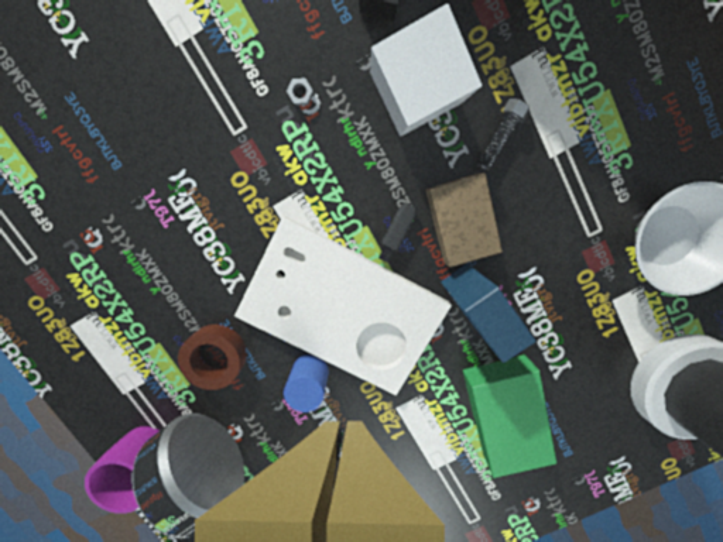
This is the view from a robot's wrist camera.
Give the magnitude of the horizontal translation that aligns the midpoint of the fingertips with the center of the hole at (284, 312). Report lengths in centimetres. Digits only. 6
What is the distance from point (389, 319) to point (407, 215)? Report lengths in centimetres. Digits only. 9
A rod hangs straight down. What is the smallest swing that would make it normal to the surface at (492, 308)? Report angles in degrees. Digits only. 0
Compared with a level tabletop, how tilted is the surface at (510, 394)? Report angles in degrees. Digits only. 0
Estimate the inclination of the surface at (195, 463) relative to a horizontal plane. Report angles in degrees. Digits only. 90
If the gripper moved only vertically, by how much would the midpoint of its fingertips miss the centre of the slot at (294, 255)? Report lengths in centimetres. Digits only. 7
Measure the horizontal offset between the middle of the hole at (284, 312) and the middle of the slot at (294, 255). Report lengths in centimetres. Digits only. 5
